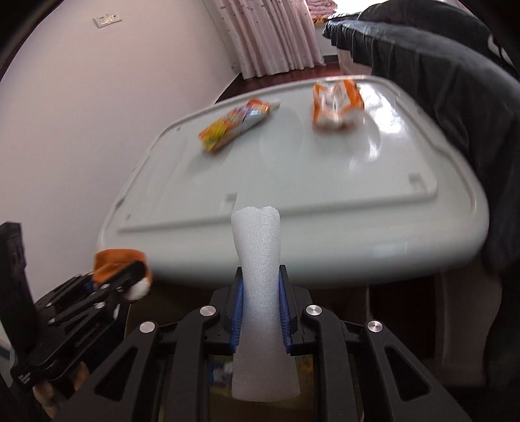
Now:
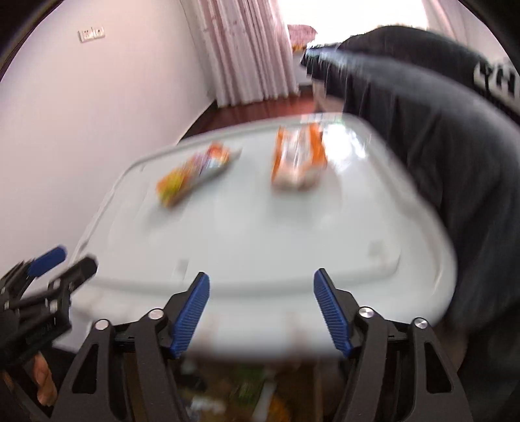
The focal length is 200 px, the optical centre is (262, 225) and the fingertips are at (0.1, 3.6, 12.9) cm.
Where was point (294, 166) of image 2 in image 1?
[333, 110]
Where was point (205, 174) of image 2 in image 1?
[247, 122]
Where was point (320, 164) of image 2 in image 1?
[357, 107]
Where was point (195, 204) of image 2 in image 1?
[239, 148]
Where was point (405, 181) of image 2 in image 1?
[434, 130]
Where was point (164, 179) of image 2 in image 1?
[206, 129]
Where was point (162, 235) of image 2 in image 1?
[207, 177]
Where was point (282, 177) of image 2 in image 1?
[324, 118]
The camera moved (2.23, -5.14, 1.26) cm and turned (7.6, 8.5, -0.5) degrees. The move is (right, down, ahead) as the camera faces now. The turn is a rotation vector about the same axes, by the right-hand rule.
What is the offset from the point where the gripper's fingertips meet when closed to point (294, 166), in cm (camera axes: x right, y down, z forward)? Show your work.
Match in image 1: (333, 110)
Lens distortion: too large to triangulate
Estimated depth ≈ 27.0 cm
Right of the camera ≈ 4.4 cm
Down from the camera ≈ -8.3 cm
Offset = (right, down, depth) - fingertips = (4.4, -8.3, 27.0) - (0.1, 3.6, 12.9) = (4.3, -11.9, 14.1) cm
Between the fingers? no
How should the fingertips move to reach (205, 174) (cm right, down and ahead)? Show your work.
Match in image 1: (247, 122)
Lens distortion: too large to triangulate
Estimated depth ≈ 31.7 cm
Right of the camera ≈ -9.5 cm
Down from the camera ≈ -8.5 cm
Offset = (right, down, depth) - fingertips = (-9.5, -8.5, 31.7) - (0.1, 3.6, 12.9) = (-9.6, -12.1, 18.8) cm
Between the fingers? no
